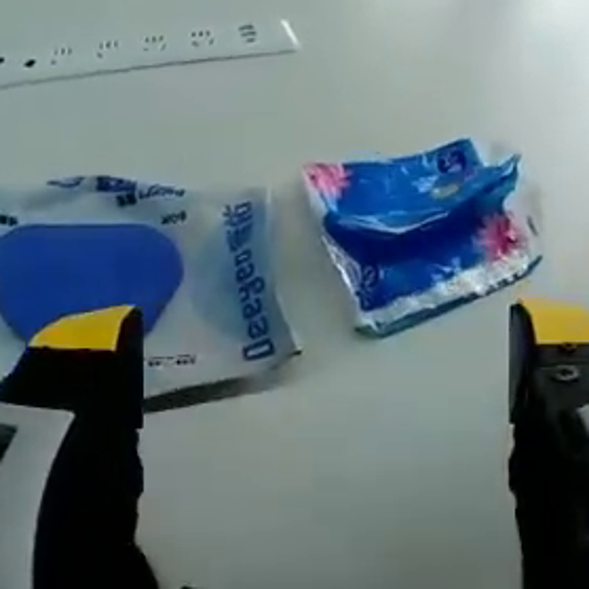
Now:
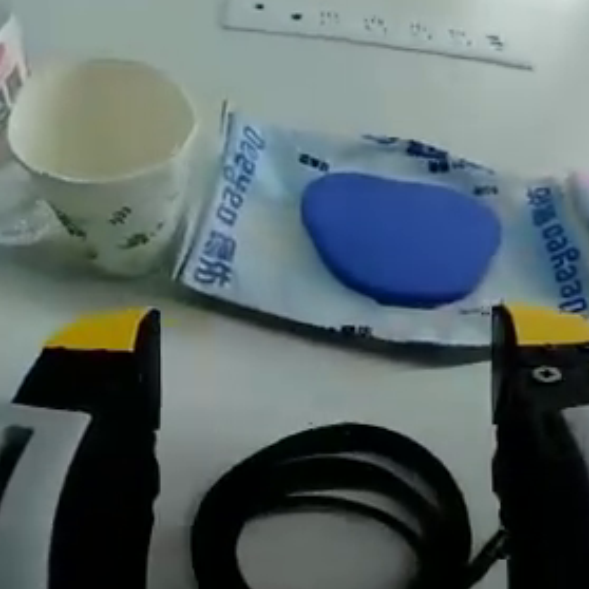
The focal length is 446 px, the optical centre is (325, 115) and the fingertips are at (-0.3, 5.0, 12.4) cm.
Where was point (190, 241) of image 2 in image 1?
out of view
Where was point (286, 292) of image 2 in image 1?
out of view
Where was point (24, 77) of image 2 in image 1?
out of view
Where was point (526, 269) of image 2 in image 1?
[210, 306]
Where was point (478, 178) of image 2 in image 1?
[166, 205]
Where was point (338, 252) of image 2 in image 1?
[12, 307]
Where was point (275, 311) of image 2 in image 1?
out of view
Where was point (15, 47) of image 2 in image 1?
out of view
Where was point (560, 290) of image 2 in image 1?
[247, 329]
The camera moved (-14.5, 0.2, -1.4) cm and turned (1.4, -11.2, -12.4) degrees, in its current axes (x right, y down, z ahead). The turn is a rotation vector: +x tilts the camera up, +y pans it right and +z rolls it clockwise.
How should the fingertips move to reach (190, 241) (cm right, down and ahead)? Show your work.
Match in image 1: out of view, so can't triangulate
Estimated depth ≈ 18.4 cm
Right of the camera ≈ -6.0 cm
Down from the camera ≈ 5.5 cm
From the fingertips = (right, down, depth) - fingertips = (-6.0, 5.5, 18.4) - (-0.3, 5.0, 12.4) = (-5.7, 0.5, 6.0) cm
If I closed now, would that point be between the fingertips? no
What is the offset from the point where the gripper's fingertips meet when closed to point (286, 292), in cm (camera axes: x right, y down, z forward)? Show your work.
Match in image 1: out of view, so can't triangulate
Estimated depth ≈ 18.6 cm
Right of the camera ≈ -1.8 cm
Down from the camera ≈ 7.8 cm
From the fingertips = (right, down, depth) - fingertips = (-1.8, 7.8, 18.6) - (-0.3, 5.0, 12.4) = (-1.5, 2.8, 6.2) cm
If I closed now, would that point be between the fingertips? no
